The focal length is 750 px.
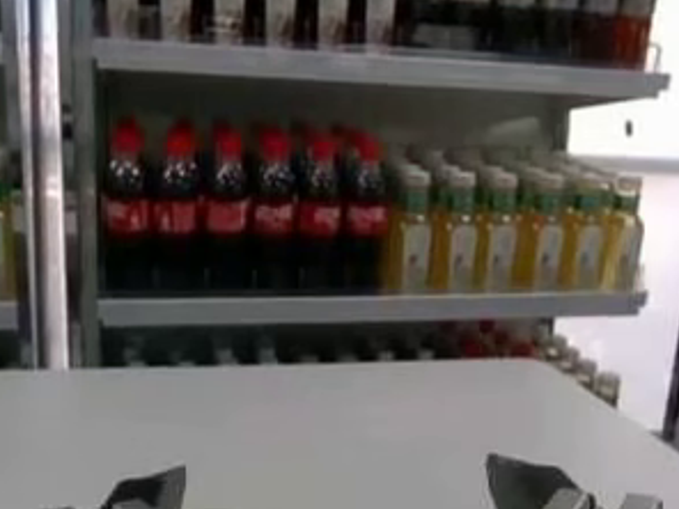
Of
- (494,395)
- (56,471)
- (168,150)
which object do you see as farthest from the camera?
(168,150)

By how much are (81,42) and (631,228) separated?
896mm

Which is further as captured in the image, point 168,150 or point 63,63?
point 168,150

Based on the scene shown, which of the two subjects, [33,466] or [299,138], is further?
[299,138]

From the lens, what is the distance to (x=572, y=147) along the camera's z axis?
5.306ft

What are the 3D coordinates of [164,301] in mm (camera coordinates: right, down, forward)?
(-256, 70, 1089)

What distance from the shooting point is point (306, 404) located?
574mm

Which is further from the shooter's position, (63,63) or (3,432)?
(63,63)

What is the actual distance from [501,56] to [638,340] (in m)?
1.07

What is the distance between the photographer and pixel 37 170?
921mm

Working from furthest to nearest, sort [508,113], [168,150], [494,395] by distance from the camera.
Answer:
[508,113] → [168,150] → [494,395]

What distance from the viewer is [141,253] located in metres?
1.10

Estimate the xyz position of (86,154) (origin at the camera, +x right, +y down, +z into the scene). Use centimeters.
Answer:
(-34.8, -13.5, 103.3)

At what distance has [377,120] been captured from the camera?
58.70 inches

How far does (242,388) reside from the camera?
0.60 metres

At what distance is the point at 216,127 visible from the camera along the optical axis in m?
1.24

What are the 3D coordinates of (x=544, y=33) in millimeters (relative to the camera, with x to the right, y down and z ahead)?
(324, -347, 1222)

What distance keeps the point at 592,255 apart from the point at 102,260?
2.572 ft

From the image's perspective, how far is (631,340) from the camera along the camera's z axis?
1960 millimetres

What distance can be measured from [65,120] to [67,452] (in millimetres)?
603

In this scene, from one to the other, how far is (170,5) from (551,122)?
0.86m

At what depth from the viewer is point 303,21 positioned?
114.8cm

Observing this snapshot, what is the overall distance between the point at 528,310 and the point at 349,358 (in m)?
0.33
